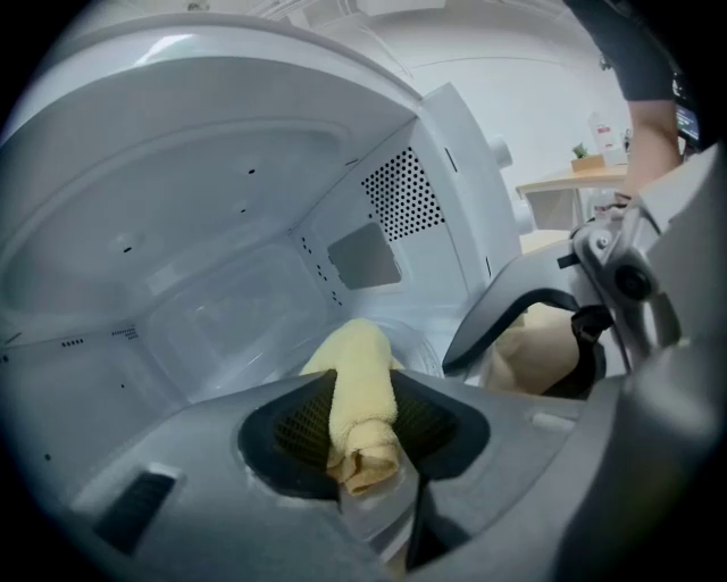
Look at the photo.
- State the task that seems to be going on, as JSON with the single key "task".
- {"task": "wiping the inside of a microwave with a cloth"}
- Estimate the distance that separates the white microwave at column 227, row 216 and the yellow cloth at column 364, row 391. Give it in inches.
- 7.6 inches.
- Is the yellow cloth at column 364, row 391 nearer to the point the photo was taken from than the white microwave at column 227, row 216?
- Yep.
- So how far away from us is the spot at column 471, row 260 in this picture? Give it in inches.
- 4.8 inches.
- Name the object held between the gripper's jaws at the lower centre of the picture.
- A yellow cloth
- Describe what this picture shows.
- A wrist-camera view shows a gripper holding a yellow cloth inside a white microwave, with a second gripper, a person's arm and a table to the right.
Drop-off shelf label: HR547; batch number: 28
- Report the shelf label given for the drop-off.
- The drop-off shelf label is HR547.
